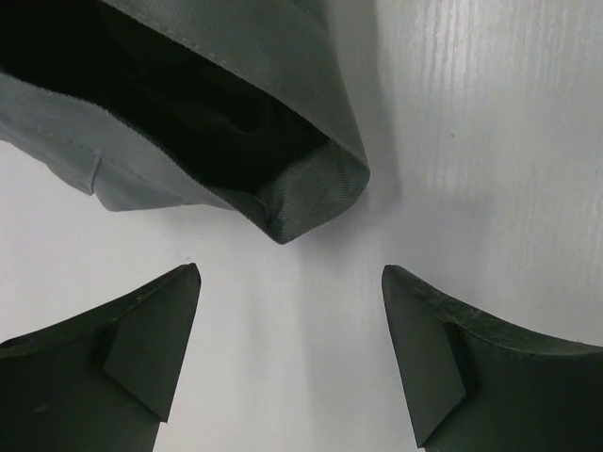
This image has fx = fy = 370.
- distance from camera to the point at (x=9, y=206): 14.2 inches
- depth at the point at (x=346, y=168): 6.3 inches
- the point at (x=481, y=338) camera distance: 2.9 inches
